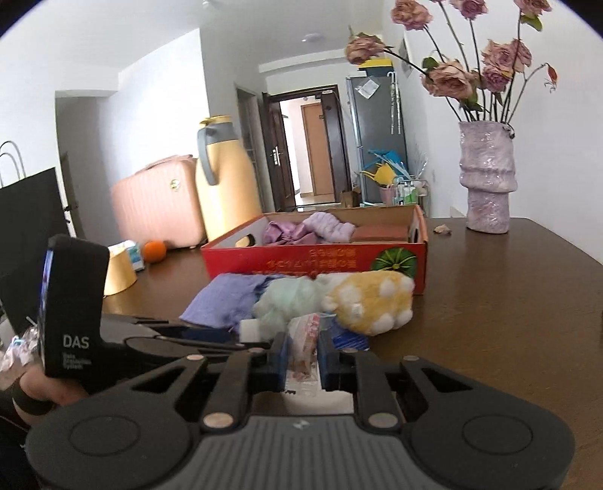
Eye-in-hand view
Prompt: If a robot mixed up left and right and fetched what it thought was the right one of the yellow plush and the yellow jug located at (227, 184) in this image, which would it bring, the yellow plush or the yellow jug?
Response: The yellow jug.

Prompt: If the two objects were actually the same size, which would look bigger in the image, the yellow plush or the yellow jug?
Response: The yellow plush.

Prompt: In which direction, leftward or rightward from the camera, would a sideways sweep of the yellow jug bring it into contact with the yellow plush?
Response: Rightward.

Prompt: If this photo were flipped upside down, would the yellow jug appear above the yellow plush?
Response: No.

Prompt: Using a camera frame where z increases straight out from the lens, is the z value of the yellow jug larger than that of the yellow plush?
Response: Yes.

